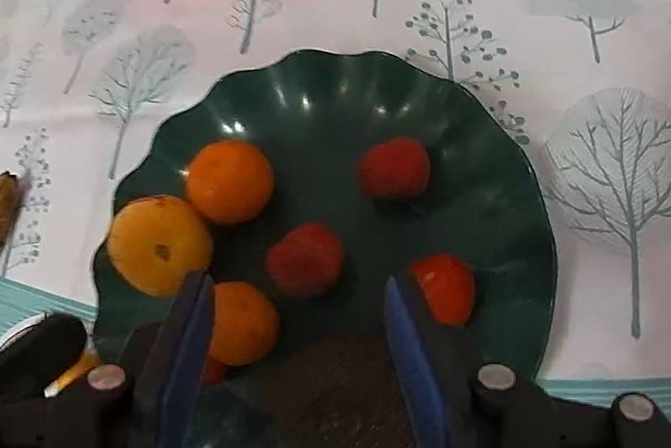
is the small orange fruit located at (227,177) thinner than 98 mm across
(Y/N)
Y
